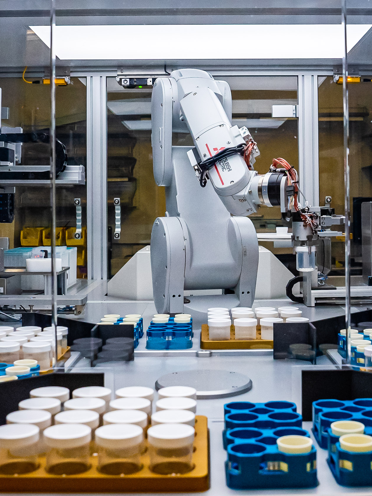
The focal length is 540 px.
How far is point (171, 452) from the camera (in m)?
1.048
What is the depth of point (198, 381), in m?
1.722
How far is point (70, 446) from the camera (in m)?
1.044
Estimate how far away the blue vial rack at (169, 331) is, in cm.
219.1
